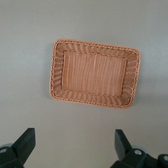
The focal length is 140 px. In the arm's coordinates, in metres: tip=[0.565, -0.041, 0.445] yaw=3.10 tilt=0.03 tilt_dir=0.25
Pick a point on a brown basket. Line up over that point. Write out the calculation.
Brown basket: pixel (55, 69)
Spot straight below the gripper: (84, 89)
Offset right in the image ≈ -0.117 m
Offset up in the image ≈ 0.090 m
Image right, in the arm's axes = (cos(yaw), sin(yaw)) = (cos(3.10), sin(3.10)) = (-0.999, 0.042)
Image up, in the arm's axes = (-sin(yaw), cos(yaw)) = (-0.042, -0.999)
Move = offset right × image right + offset up × image up = -0.117 × (-0.999, 0.042) + 0.090 × (-0.042, -0.999) = (0.113, -0.095) m
Target = tip + move = (0.565, -0.041) + (0.113, -0.095) = (0.678, -0.136) m
Distance to move = √(0.113² + (-0.095)²) = 0.148 m
Lined up already (within 0.02 m)? 0.148 ≥ 0.02, so no
